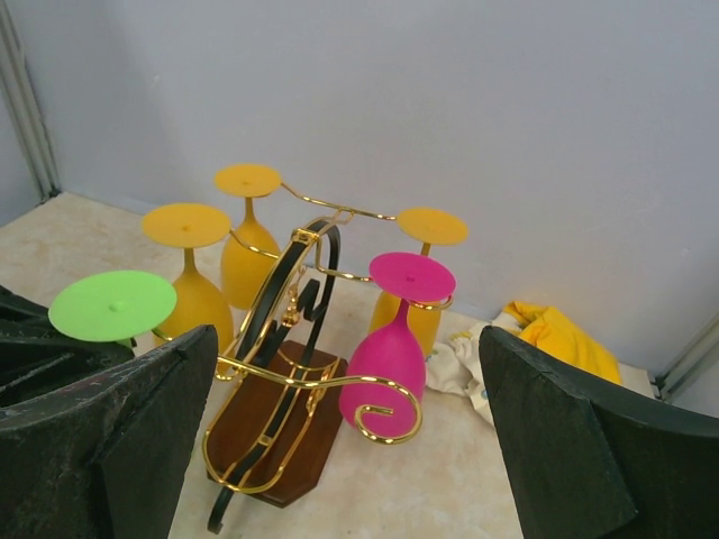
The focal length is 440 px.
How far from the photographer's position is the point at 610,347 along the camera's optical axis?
0.748 m

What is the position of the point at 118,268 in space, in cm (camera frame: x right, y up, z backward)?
(-39.0, 0.7, -70.8)

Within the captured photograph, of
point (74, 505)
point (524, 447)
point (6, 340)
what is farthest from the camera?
point (6, 340)

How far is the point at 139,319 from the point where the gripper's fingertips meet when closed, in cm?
19.2

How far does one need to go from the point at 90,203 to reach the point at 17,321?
641 mm

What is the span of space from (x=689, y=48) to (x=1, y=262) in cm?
97.7

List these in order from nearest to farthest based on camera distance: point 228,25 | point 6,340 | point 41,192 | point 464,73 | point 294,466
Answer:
point 6,340
point 294,466
point 464,73
point 228,25
point 41,192

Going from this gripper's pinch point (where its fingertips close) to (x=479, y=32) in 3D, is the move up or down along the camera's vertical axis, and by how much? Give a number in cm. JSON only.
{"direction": "up", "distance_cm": 31.8}

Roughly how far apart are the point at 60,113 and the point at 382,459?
807mm

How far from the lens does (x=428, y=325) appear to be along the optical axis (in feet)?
1.604

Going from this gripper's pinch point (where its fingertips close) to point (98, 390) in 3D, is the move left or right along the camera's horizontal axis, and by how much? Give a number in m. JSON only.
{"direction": "left", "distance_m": 0.049}

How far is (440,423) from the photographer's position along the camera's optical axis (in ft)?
1.913

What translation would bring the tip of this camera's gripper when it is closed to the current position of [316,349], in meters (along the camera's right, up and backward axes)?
(-0.057, -0.088, -0.472)

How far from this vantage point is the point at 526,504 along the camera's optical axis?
4.36 inches

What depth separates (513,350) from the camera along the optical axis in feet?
0.389

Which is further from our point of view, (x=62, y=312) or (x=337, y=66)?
(x=337, y=66)

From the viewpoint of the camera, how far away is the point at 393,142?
65.0cm

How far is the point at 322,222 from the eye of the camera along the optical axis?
398 millimetres

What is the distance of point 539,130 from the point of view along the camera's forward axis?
23.09 inches

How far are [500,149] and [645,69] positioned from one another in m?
0.186

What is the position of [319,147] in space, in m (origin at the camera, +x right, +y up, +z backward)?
(-0.062, 0.196, -0.689)

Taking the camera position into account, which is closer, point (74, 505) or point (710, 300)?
point (74, 505)

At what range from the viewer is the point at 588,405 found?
82 millimetres

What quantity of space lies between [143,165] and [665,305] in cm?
91.7

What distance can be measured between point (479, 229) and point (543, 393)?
0.619 m

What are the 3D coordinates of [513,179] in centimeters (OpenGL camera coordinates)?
(22.3, 13.6, -63.4)

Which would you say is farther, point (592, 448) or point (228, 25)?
point (228, 25)
